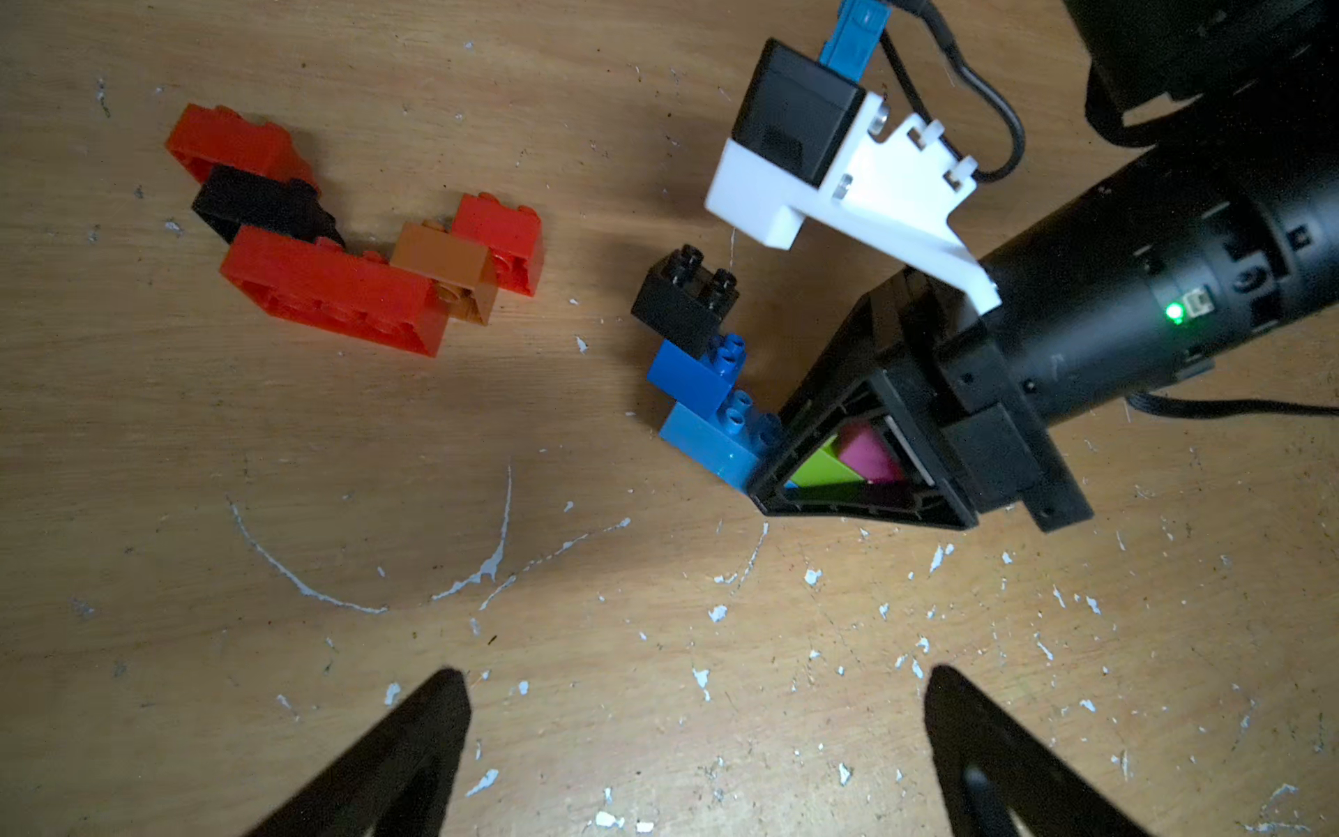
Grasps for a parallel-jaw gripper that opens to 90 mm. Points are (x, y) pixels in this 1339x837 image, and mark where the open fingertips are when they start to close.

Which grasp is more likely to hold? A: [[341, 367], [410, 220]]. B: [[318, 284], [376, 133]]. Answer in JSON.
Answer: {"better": "A", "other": "finger_hits_object"}

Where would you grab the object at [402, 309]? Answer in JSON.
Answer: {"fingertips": [[310, 152], [350, 352]]}

